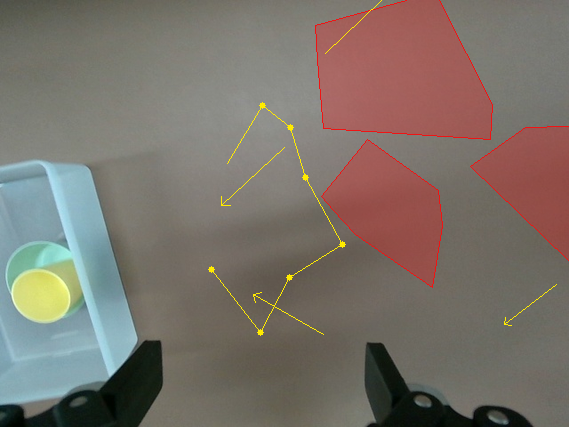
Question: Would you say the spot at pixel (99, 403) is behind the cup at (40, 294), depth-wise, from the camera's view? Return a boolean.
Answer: False

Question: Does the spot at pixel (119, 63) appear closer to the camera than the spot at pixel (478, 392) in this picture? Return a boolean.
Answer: True

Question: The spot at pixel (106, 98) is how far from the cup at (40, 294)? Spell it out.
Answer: Twenty-nine centimetres.

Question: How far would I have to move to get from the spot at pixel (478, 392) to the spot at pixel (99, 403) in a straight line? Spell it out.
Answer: Sixty-eight centimetres.

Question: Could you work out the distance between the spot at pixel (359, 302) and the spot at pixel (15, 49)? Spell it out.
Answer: Sixty-three centimetres.

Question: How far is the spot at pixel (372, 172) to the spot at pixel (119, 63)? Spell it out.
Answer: Forty centimetres.

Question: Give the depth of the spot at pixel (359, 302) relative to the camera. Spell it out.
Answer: Fifty-seven centimetres.

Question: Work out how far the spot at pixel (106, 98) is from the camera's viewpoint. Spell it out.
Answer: Fifty centimetres.

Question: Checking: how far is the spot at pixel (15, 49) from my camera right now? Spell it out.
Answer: Forty-eight centimetres.

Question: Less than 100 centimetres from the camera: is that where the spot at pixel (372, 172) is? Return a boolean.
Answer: True

